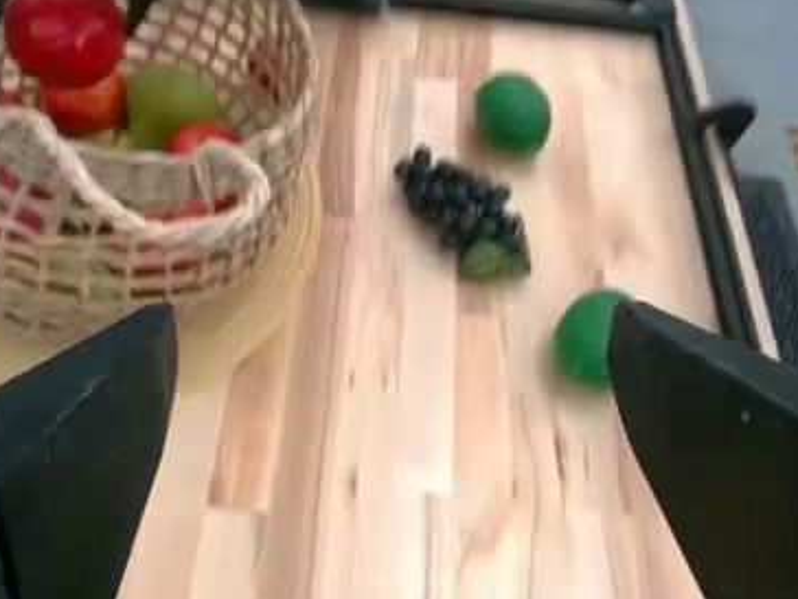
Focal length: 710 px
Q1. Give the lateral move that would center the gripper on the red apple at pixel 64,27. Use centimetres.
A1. Estimate: 18.7 centimetres left.

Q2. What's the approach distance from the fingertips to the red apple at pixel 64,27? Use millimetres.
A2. Estimated 390 millimetres.

